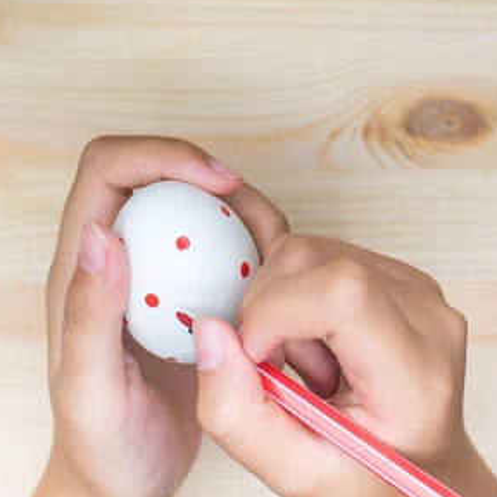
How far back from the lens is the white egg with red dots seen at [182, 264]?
49.8 centimetres
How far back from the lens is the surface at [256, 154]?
58.0 centimetres
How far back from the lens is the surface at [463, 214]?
58.0 centimetres
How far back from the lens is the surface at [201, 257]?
49.9 centimetres
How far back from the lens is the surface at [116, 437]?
53.2 centimetres
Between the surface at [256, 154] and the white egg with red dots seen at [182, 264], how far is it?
8.8 centimetres
